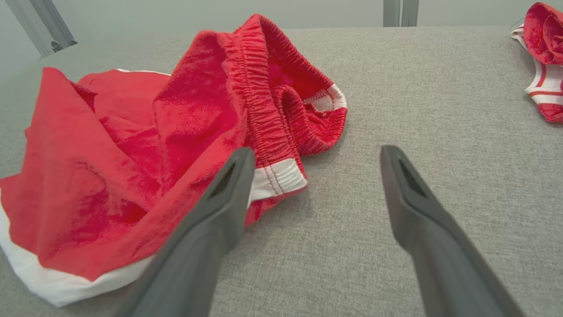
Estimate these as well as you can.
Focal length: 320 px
**Question:** Estimate how far from the lens the surface at (6, 121) is. [meters] Leave out the unit.
**Answer:** 0.393

**Question:** Estimate how far from the lens the surface at (528, 244) is. [meters] Leave out the unit.
**Answer:** 0.169

**Question:** Estimate how far from the lens the surface at (460, 124) is. [meters] Leave out the unit.
**Answer:** 0.236

**Question:** Estimate how far from the lens the surface at (325, 179) is. [meters] Leave out the unit.
**Answer:** 0.227

**Question:** Estimate how far from the lens the surface at (219, 235) is. [meters] Leave out the unit.
**Answer:** 0.084

**Question:** Estimate how far from the lens the surface at (170, 65) is. [meters] Leave out the unit.
**Answer:** 0.406

**Question:** Find the distance between the surface at (22, 282) and the camera. [meters] Leave out the unit.
**Answer:** 0.234

